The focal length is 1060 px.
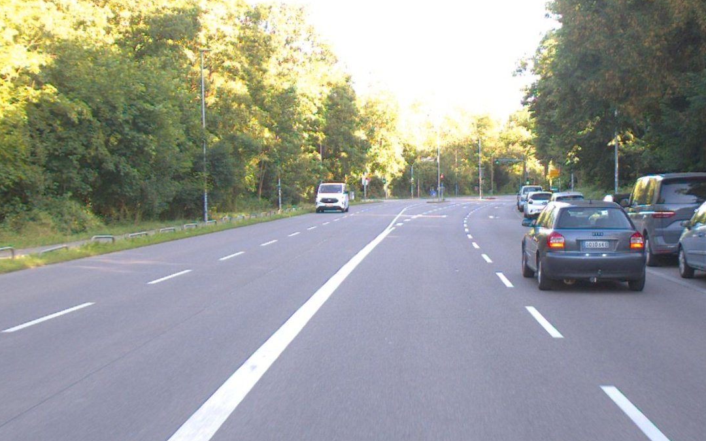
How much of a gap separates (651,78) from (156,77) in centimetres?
2098

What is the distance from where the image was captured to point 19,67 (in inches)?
1320

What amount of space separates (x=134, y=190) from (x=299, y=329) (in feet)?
112

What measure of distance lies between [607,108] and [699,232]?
73.7 ft

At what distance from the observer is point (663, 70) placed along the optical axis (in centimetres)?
3433

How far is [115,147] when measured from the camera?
1682 inches

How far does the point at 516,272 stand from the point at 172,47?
3801 centimetres

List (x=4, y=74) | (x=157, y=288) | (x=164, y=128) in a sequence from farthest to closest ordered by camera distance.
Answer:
(x=164, y=128) > (x=4, y=74) > (x=157, y=288)

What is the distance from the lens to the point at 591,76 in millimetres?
39557

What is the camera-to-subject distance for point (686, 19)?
3401 cm

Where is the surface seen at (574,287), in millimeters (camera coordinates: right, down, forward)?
(3365, 968, 15884)

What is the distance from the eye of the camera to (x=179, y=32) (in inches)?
2063

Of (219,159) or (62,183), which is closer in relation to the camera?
(62,183)

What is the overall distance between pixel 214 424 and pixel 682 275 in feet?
47.4

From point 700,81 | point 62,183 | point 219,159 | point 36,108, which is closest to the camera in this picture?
point 700,81

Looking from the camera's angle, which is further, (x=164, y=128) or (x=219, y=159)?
(x=219, y=159)

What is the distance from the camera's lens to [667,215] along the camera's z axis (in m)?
21.5

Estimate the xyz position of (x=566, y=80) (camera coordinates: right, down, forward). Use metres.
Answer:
(8.15, -5.12, 39.83)

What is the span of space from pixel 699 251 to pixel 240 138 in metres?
43.9

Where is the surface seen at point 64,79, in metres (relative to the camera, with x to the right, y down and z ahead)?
(-10.96, -5.14, 41.10)

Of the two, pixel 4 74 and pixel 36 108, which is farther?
pixel 36 108

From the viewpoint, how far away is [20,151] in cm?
3482

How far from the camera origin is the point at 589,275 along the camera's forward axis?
15582 millimetres
